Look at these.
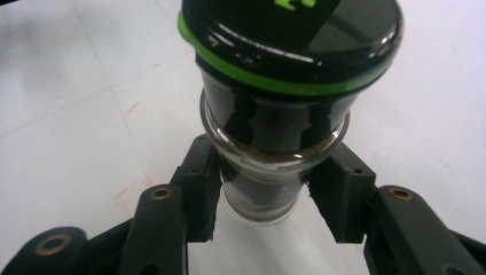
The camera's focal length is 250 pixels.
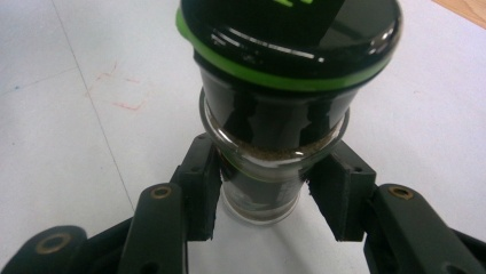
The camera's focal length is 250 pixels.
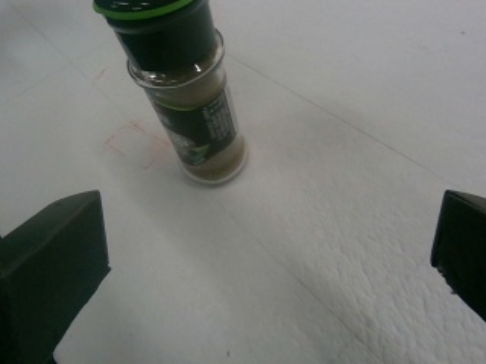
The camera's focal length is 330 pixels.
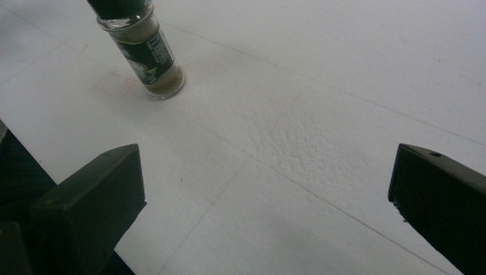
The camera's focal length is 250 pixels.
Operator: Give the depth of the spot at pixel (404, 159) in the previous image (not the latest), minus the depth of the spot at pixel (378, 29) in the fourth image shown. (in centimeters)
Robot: -6.0
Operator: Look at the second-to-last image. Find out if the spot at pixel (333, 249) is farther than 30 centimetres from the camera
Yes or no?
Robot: No
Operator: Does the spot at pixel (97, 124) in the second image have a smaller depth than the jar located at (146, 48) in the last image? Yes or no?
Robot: Yes
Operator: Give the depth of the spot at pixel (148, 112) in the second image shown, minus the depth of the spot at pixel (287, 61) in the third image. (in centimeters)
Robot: -8.1
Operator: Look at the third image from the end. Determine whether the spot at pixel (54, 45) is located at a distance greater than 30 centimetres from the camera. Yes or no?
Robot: No
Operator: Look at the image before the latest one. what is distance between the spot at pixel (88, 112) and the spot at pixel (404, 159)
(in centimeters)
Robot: 22.1
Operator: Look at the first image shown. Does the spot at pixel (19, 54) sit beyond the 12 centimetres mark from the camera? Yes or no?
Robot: Yes
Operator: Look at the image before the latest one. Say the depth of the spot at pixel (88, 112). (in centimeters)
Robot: 24.9
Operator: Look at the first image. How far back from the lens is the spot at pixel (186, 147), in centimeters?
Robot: 19.6
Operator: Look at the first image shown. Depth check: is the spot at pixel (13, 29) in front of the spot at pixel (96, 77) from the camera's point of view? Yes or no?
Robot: No
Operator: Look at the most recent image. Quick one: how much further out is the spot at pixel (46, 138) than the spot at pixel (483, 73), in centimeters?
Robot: 3.9
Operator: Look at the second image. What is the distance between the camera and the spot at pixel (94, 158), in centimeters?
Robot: 14.8
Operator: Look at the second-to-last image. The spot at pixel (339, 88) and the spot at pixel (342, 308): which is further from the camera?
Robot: spot at pixel (339, 88)
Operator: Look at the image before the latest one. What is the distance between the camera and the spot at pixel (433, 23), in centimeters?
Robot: 24.4
